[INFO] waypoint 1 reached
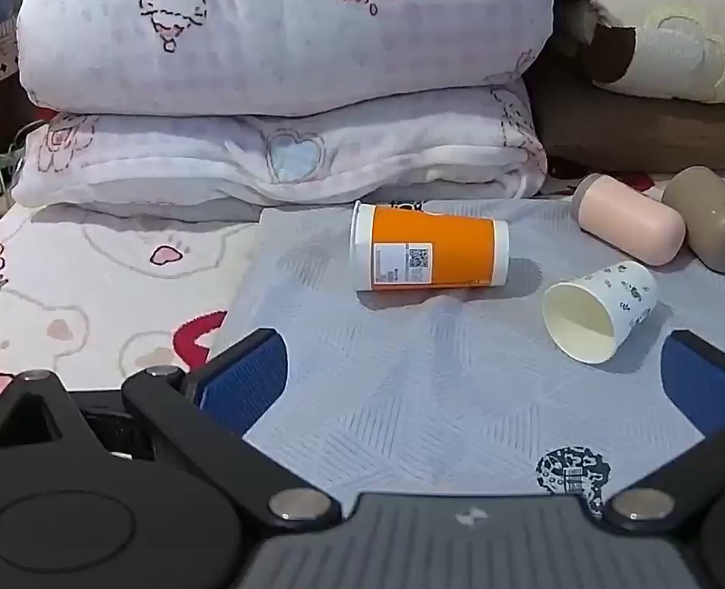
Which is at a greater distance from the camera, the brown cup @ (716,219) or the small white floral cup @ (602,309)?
The brown cup
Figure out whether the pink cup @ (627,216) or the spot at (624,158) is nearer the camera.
The pink cup @ (627,216)
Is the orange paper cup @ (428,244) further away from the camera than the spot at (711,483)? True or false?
True
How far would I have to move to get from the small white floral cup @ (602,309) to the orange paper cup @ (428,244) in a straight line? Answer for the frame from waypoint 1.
6.0 in
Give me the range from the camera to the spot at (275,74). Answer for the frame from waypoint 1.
21.6 in
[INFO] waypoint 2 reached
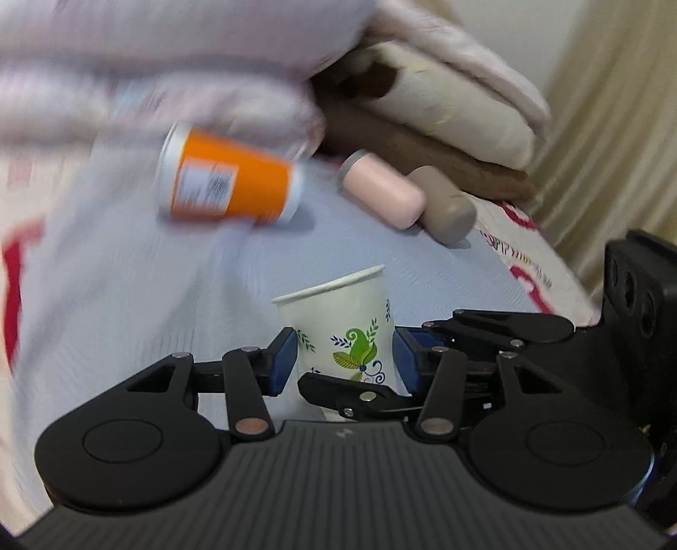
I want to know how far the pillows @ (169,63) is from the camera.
11.5 in
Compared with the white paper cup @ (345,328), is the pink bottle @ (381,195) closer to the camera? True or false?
False
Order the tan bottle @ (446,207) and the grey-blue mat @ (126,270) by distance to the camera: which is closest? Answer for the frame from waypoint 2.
The grey-blue mat
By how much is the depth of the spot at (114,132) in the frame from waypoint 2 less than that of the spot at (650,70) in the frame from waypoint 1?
11.7 in
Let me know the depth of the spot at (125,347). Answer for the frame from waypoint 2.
6.2 in
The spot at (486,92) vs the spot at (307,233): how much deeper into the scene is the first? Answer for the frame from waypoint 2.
8.9 in
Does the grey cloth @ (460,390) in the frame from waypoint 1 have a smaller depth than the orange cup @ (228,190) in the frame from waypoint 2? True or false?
False
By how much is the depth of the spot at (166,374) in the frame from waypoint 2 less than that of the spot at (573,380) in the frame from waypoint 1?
13.3 in
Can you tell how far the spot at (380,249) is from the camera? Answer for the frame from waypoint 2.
13.9 in
